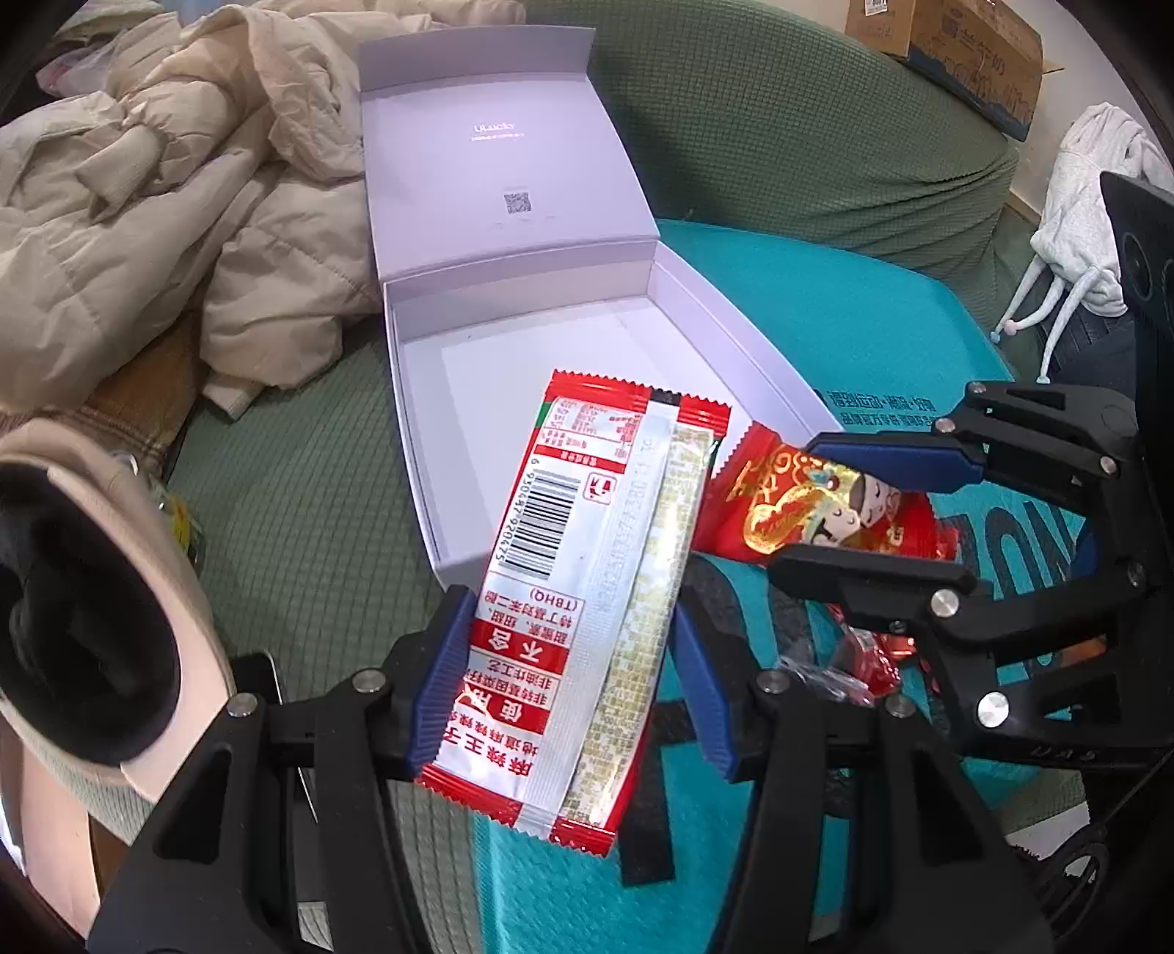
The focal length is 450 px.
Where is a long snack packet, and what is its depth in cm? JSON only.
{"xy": [540, 746], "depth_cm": 9.9}
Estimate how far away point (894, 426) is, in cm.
30.4
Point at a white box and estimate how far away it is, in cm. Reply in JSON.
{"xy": [523, 260], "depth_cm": 30.3}
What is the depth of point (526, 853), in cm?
14.8
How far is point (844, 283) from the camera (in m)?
0.426
